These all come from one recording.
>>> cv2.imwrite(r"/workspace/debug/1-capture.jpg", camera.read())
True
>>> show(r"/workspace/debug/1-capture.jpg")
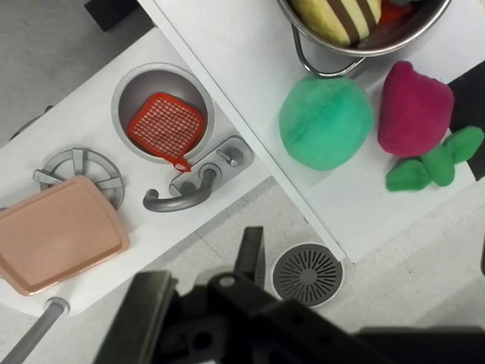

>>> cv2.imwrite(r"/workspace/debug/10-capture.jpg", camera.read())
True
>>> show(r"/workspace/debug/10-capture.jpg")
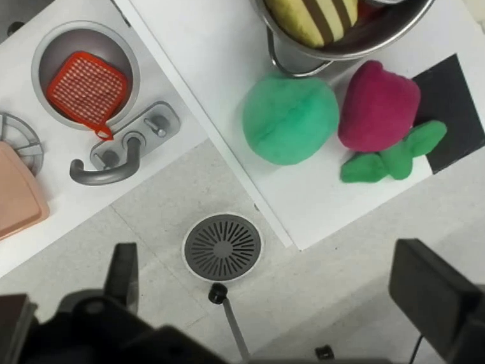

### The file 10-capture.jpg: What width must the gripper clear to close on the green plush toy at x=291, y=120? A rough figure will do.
7 cm or so.

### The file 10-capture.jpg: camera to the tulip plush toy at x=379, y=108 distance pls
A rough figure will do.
The depth is 33 cm.

